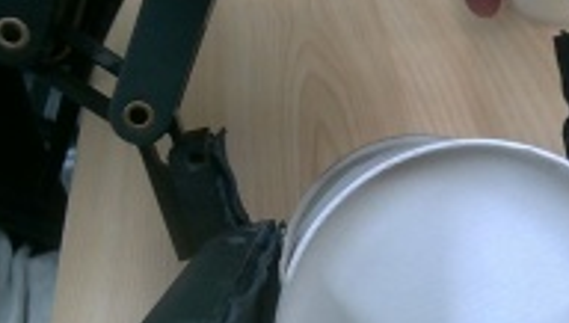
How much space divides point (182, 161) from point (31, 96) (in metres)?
0.274

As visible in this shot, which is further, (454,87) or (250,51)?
(250,51)

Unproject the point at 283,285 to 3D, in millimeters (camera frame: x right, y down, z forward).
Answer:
(0, 16, 85)

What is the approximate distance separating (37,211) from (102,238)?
64 millimetres

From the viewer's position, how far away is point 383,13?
0.374 m

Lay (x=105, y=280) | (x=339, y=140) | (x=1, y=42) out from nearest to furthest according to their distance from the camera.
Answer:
(x=1, y=42), (x=105, y=280), (x=339, y=140)

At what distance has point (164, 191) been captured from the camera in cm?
12.9

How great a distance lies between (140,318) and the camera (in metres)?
0.274

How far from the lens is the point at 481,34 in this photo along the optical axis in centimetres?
34.1

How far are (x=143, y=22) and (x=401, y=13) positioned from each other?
27.4cm

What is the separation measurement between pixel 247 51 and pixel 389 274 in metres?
0.309

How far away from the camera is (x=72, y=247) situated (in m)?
0.312

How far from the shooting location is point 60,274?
30.3 centimetres

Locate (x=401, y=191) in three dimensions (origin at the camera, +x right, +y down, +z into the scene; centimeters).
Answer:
(1.5, 0.4, 8.2)

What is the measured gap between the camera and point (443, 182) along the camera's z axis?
81 millimetres

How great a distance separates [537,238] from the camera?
3.15 inches

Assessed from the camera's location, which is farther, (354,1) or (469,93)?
(354,1)

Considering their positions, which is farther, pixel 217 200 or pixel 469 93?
pixel 469 93

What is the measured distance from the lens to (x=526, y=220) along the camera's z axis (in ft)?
0.263

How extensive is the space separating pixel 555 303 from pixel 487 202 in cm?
1.7

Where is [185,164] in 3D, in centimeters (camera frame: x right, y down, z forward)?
(-1.7, 0.1, 12.3)

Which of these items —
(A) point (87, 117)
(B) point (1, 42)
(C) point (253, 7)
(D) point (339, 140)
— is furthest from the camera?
(C) point (253, 7)

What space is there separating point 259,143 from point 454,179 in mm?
248
